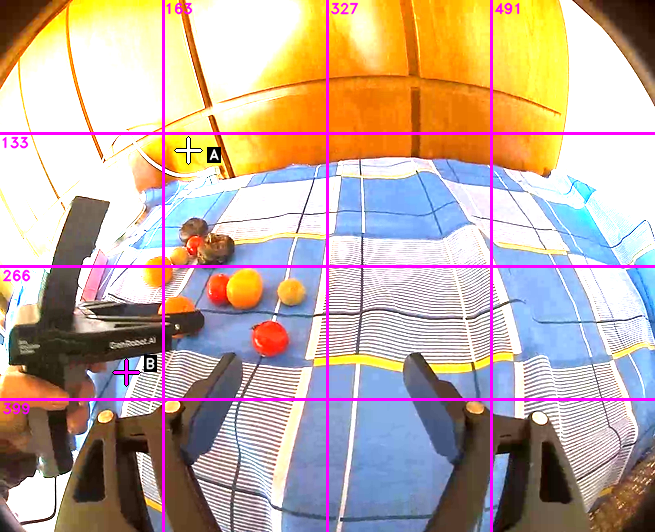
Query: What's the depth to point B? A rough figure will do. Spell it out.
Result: Nineteen centimetres.
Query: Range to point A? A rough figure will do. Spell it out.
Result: Forty-four centimetres.
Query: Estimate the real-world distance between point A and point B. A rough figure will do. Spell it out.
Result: Forty-seven centimetres.
